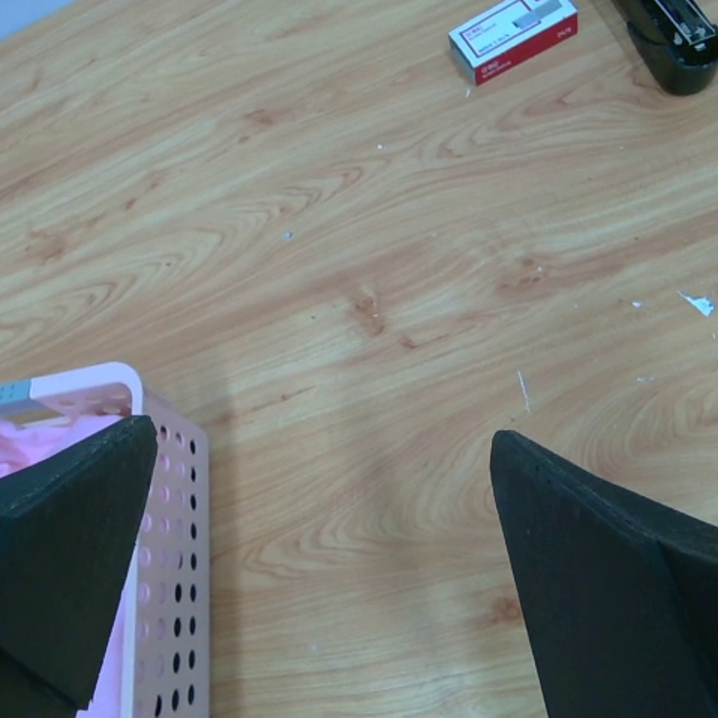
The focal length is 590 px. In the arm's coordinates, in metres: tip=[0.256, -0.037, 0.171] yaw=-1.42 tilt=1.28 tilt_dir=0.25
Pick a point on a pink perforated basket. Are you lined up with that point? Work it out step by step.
Pink perforated basket: at (165, 673)
Where the gripper would land if lowered straight down: (426, 521)
Gap right in the picture: about -0.107 m
Gap up in the picture: about -0.069 m
Picture right, in the arm's axes = (cos(yaw), sin(yaw)) = (cos(-1.42), sin(-1.42)) = (0.150, -0.989)
Picture up, in the arm's axes = (-sin(yaw), cos(yaw)) = (0.989, 0.150)
Move = gap right * picture right + gap up * picture up = -0.107 * (0.150, -0.989) + (-0.069) * (0.989, 0.150) = (-0.084, 0.095) m
Target = tip + move = (0.256, -0.037) + (-0.084, 0.095) = (0.172, 0.058) m
Distance to move = sqrt((-0.084)^2 + 0.095^2) = 0.127 m
Lined up (within 0.02 m)? 0.127 >= 0.02, so no
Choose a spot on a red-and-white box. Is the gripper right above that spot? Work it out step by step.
Red-and-white box: at (508, 35)
Where the gripper would land if lowered straight down: (426, 521)
Gap right in the picture: about 0.070 m
Gap up in the picture: about 0.286 m
Picture right, in the arm's axes = (cos(yaw), sin(yaw)) = (cos(-1.42), sin(-1.42)) = (0.150, -0.989)
Picture up, in the arm's axes = (-sin(yaw), cos(yaw)) = (0.989, 0.150)
Move = gap right * picture right + gap up * picture up = 0.070 * (0.150, -0.989) + 0.286 * (0.989, 0.150) = (0.293, -0.026) m
Target = tip + move = (0.256, -0.037) + (0.293, -0.026) = (0.549, -0.063) m
Distance to move = sqrt(0.293^2 + (-0.026)^2) = 0.294 m
Lined up (within 0.02 m)? 0.294 >= 0.02, so no
